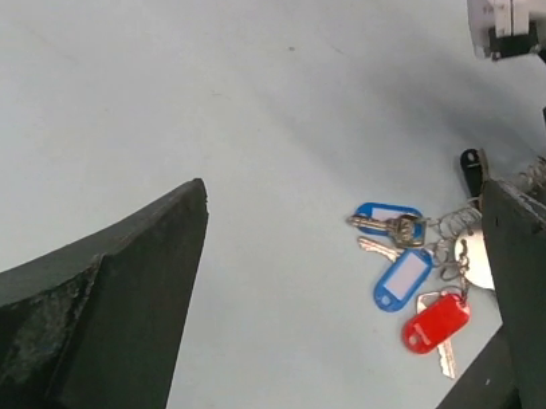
For the quickest grab of the red-headed key located at (446,315), should the gripper parked at the right or left edge of the picture be used?
right
Say someone nudges the blue tag located at (407,274) straight away from the middle of the picture. Would it slide left or right?
right
